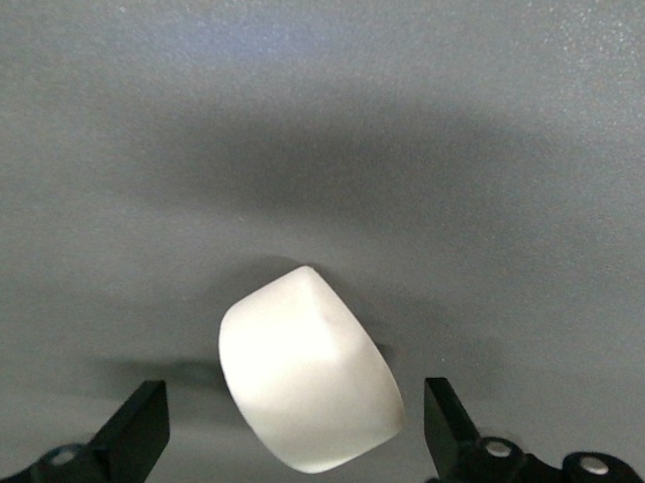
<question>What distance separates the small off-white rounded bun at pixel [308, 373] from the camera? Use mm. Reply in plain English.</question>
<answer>About 126 mm.</answer>
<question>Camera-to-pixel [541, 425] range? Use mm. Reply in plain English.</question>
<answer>It's about 176 mm away.</answer>
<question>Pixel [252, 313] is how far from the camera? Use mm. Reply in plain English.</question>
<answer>The depth is 129 mm.</answer>
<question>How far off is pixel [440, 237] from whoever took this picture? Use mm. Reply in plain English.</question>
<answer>Roughly 141 mm from the viewpoint.</answer>
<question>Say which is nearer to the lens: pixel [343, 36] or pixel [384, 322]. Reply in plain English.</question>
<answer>Pixel [343, 36], by the look of it.</answer>
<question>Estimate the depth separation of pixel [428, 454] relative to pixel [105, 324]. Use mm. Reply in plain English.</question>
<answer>Pixel [428, 454] is 31 mm farther back.</answer>
